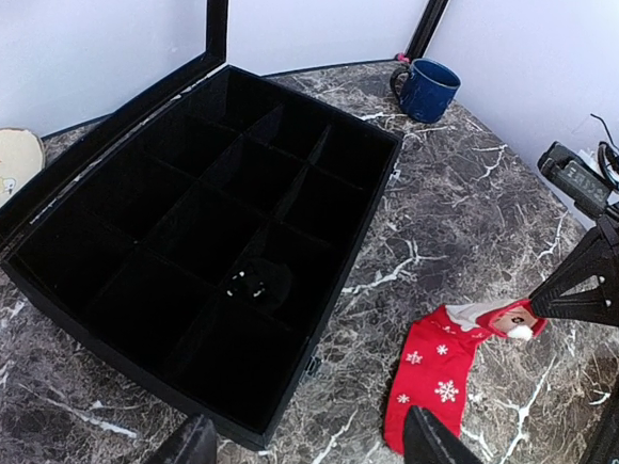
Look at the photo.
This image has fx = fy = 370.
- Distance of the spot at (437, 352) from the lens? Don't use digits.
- thirteen inches
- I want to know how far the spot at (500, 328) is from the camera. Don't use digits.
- ten inches
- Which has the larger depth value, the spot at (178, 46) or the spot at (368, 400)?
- the spot at (178, 46)
